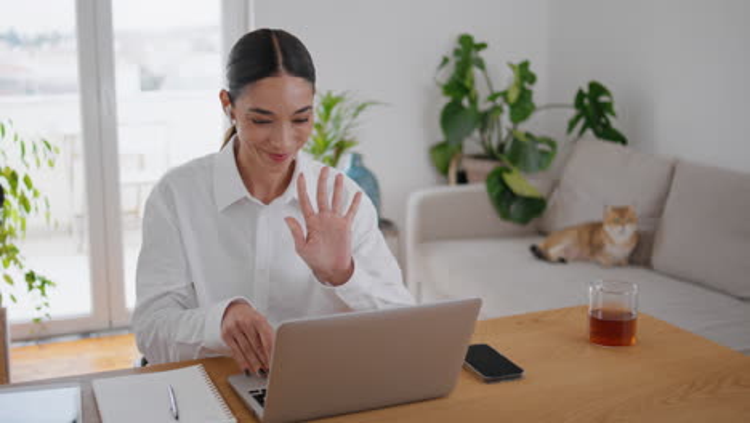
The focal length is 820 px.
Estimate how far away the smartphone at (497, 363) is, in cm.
139.6
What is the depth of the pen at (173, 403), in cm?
119.3
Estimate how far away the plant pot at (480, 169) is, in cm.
395.3
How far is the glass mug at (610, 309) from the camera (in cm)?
153.1
